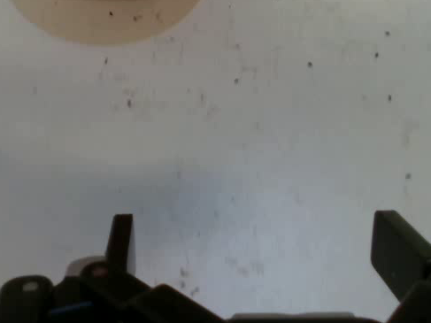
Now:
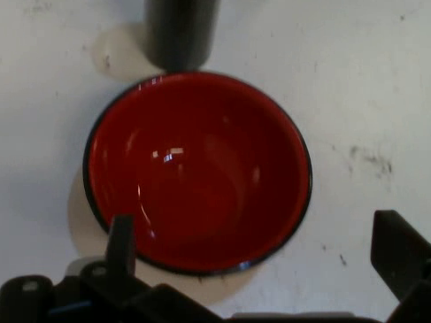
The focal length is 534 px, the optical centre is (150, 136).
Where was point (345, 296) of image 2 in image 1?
[281, 23]
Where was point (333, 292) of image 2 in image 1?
[269, 20]
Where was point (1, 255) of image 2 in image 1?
out of view
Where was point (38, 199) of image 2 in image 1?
out of view
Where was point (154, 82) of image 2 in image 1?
out of view
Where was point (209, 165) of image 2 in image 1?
out of view
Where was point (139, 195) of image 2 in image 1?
out of view
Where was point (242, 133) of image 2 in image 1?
out of view
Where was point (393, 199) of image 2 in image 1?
out of view
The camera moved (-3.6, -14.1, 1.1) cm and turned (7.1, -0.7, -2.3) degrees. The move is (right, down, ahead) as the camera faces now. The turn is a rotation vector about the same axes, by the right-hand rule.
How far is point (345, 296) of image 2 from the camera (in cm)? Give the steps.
Same point in image 1: (281, 23)
Lens distortion: small
With the camera's turn undone = (281, 23) rotated by (-7.1, 0.7, 2.3) degrees = (289, 96)
Parallax in y = 96 - 296 = -200 px
Pixels from centre = 96 - 136 = -40 px
Depth = (focal length × move down - pixels from centre × move ahead) / parallax = (534 × (-14.1) - (-40) × 1.1) / (-200) = (-7529.4 - (-44)) / (-200) = -7485.4 / (-200) = 37.4 cm
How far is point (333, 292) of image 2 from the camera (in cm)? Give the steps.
Same point in image 1: (269, 20)
Lens distortion: small
With the camera's turn undone = (269, 20) rotated by (-7.1, 0.7, 2.3) degrees = (277, 92)
Parallax in y = 92 - 292 = -200 px
Pixels from centre = 92 - 136 = -44 px
Depth = (focal length × move down - pixels from centre × move ahead) / parallax = (534 × (-14.1) - (-44) × 1.1) / (-200) = (-7529.4 - (-48.4)) / (-200) = -7481 / (-200) = 37.4 cm
